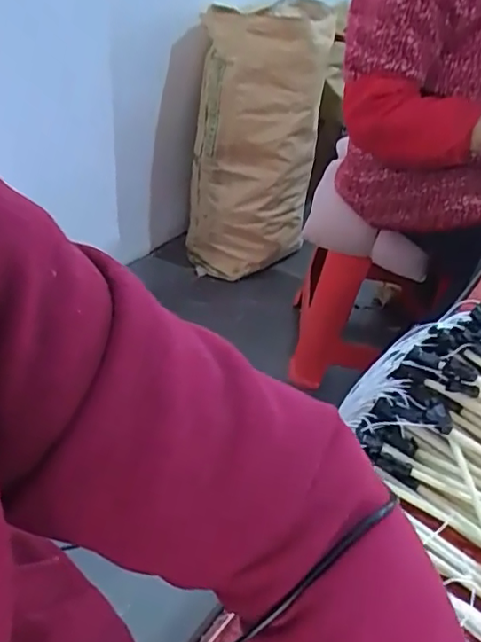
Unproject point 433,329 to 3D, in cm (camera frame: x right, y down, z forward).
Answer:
(16.1, 0.7, 48.7)

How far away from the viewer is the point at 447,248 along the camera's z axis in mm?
1031

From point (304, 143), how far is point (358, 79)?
63.9 centimetres

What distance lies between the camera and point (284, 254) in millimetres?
1721

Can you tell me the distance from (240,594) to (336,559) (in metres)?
0.046

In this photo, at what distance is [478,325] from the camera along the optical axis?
1.531ft

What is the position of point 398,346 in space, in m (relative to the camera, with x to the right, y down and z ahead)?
(0.138, 0.022, 0.510)

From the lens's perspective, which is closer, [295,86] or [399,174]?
[399,174]

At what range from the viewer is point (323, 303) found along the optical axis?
1.412m

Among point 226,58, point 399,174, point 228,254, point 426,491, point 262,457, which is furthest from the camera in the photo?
point 228,254

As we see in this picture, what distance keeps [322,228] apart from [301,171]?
1.509 feet

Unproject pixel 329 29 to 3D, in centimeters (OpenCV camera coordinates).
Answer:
(21.8, -71.2, 144.0)

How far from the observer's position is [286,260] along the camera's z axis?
172.6 cm

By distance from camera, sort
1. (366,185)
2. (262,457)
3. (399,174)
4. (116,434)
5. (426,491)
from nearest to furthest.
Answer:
(116,434) < (262,457) < (426,491) < (399,174) < (366,185)

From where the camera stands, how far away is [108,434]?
0.192m

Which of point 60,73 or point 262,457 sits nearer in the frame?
point 262,457

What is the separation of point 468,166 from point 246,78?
70.7 cm

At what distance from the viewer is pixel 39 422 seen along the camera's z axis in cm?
18.8

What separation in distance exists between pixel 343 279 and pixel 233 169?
1.579 ft

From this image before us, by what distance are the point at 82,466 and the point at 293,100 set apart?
1403mm

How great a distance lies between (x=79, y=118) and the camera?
125.8 centimetres

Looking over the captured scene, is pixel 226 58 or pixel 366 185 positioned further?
pixel 226 58

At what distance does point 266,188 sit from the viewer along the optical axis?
1593 mm
